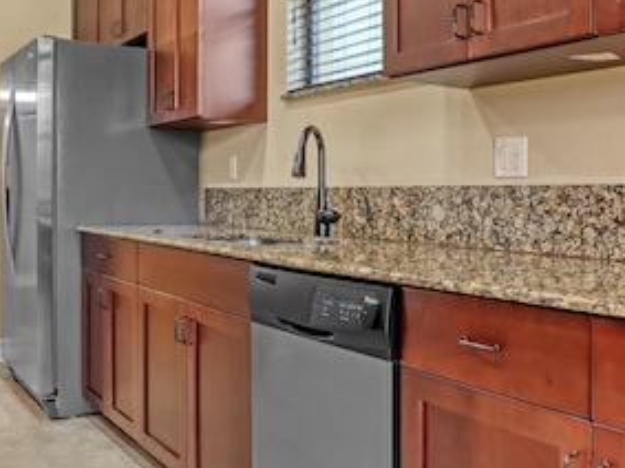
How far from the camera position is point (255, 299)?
214cm

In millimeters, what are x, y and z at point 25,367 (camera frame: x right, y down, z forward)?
(-1417, 653, 4000)

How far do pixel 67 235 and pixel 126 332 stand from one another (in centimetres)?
72

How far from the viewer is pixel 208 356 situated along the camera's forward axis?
249 centimetres

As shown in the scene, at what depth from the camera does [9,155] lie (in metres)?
4.11

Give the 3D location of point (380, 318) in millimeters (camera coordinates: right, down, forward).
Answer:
(146, 177, 1655)

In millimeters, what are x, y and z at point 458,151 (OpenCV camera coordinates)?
(447, -255, 2349)

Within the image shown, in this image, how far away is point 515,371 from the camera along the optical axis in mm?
1360

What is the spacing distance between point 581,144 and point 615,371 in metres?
0.92

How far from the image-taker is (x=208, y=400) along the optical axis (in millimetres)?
2502

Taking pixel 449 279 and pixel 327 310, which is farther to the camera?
pixel 327 310

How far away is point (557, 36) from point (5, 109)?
3410 mm

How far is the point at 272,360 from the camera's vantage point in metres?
2.07

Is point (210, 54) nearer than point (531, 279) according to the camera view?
No

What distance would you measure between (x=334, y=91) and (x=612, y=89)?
4.08ft

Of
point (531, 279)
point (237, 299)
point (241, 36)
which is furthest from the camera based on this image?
point (241, 36)

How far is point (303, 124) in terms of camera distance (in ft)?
10.4

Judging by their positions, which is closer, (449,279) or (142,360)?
(449,279)

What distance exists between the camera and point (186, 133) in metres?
3.97

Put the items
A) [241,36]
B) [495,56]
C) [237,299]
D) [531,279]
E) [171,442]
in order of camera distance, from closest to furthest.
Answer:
[531,279]
[495,56]
[237,299]
[171,442]
[241,36]

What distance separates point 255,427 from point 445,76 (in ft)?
3.54

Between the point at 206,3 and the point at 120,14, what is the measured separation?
1.01 m

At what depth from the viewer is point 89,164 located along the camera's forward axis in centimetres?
368
